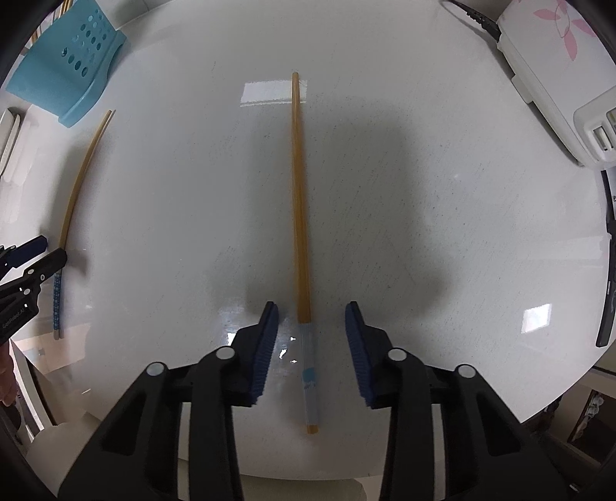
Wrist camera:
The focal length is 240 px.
true distance the spot at (132, 193) to the spot at (458, 137) (millimetres): 256
sensor-to-spot at (123, 344) distance (millimetres): 137
sensor-to-spot at (467, 253) distance (millimetres): 141
the spot at (132, 193) depth value (millimetres): 141
line length the spot at (422, 281) to the spot at (388, 58) (millimetres): 183
Euclidean distance the spot at (366, 204) to the spot at (123, 344) (millimetres): 218
